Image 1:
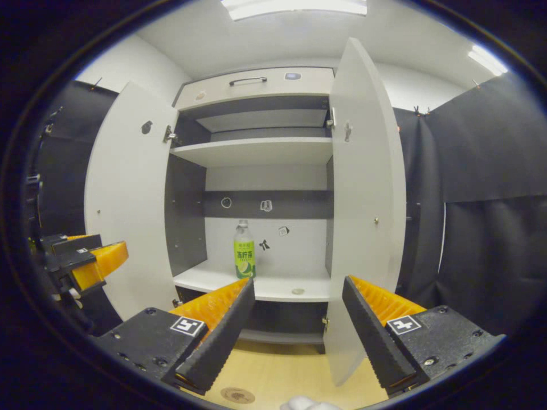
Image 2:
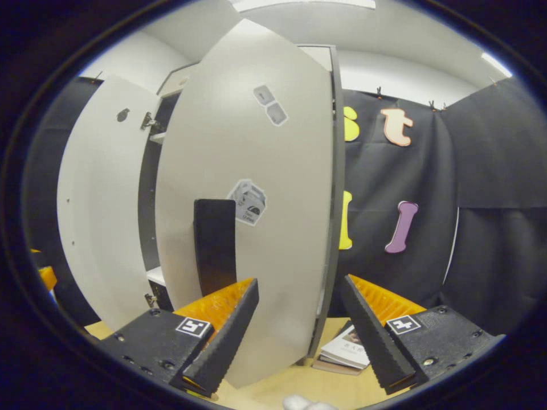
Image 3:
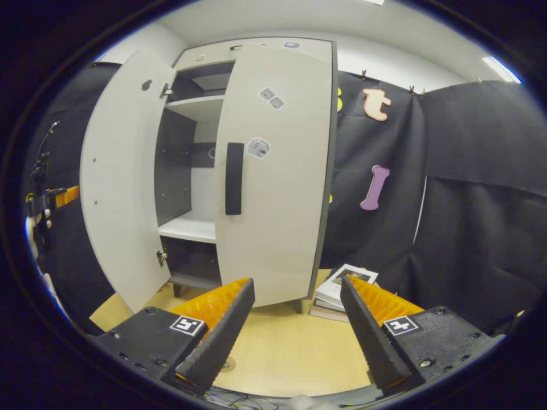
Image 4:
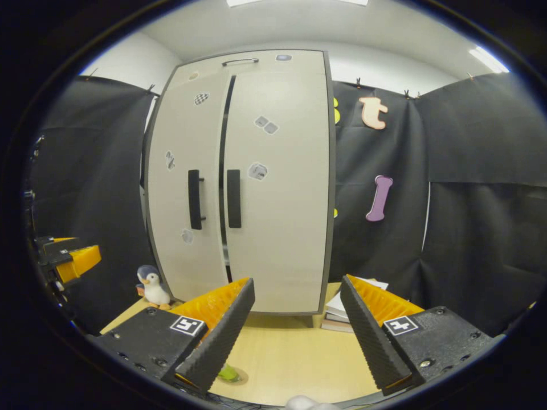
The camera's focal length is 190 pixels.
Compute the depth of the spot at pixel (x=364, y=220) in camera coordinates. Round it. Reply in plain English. The range from the camera to the spot at pixel (x=364, y=220) is 96 cm.
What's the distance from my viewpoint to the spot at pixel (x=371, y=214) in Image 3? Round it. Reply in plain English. Seen from the camera, the spot at pixel (x=371, y=214) in Image 3 lies at a depth of 96 cm.
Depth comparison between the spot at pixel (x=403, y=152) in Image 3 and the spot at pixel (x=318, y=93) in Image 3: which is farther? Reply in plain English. Ranking the spot at pixel (x=403, y=152) in Image 3 and the spot at pixel (x=318, y=93) in Image 3 by depth, the farther comes out as the spot at pixel (x=403, y=152) in Image 3.
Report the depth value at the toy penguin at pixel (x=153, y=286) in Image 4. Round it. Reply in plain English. The camera depth at the toy penguin at pixel (x=153, y=286) in Image 4 is 58 cm.
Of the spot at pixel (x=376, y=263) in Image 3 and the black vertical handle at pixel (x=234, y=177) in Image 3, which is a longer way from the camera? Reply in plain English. Looking at the spot at pixel (x=376, y=263) in Image 3 and the black vertical handle at pixel (x=234, y=177) in Image 3, the one further back is the spot at pixel (x=376, y=263) in Image 3.
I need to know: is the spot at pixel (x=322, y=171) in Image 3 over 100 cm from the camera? no
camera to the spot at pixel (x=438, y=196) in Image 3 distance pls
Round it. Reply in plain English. Looking through the camera, the spot at pixel (x=438, y=196) in Image 3 is about 71 cm away.
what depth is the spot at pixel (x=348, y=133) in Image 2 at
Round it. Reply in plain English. Relative to the camera, the spot at pixel (x=348, y=133) in Image 2 sits at a depth of 83 cm.
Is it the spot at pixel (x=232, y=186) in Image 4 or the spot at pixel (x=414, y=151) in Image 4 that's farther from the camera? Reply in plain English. Of the spot at pixel (x=232, y=186) in Image 4 and the spot at pixel (x=414, y=151) in Image 4, the camera is farther from the spot at pixel (x=414, y=151) in Image 4.
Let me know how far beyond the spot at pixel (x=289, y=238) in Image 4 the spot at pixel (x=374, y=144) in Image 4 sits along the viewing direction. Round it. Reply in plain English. Taking the spot at pixel (x=289, y=238) in Image 4 as the reference, the spot at pixel (x=374, y=144) in Image 4 is farther away by 47 cm.
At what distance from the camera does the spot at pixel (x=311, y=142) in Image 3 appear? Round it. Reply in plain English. From the lens, the spot at pixel (x=311, y=142) in Image 3 is about 39 cm away.
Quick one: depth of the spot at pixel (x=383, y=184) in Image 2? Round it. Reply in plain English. Along the camera's viewing axis, the spot at pixel (x=383, y=184) in Image 2 is 77 cm out.
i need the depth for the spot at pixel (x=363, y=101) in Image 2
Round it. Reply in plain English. From where the picture was taken, the spot at pixel (x=363, y=101) in Image 2 is about 81 cm away.
